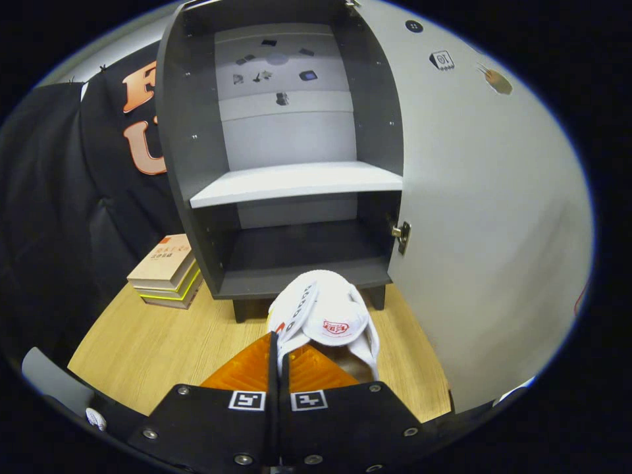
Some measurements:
Please report the distance between the lens and the spot at pixel (135, 349).
29.3 cm

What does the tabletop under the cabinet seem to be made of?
It seems to be made of light-coloured wood.

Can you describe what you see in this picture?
Your gripper, with its orange fingers, is at a white item with a red emblem in front of an open dark grey cabinet with a white shelf, with a stack of books to the left and black fabric bearing orange letters behind.

How far does the dark grey shoe cabinet at (282, 263) lie from the point of view of this shot?
41.4 cm

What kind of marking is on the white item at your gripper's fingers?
It has a small red emblem on it, along with some dark lettering.

